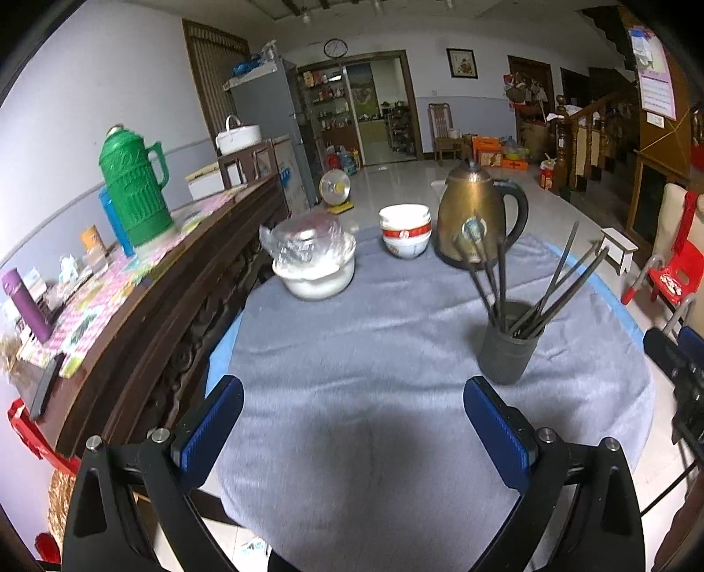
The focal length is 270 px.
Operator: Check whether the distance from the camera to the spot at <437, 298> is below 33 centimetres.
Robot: No
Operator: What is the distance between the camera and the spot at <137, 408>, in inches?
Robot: 11.6 inches
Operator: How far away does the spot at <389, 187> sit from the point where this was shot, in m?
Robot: 3.027 metres
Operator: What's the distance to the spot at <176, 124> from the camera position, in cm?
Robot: 141.2 centimetres
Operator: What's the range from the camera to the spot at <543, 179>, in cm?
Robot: 242.2 centimetres
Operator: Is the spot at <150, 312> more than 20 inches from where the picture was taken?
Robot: No
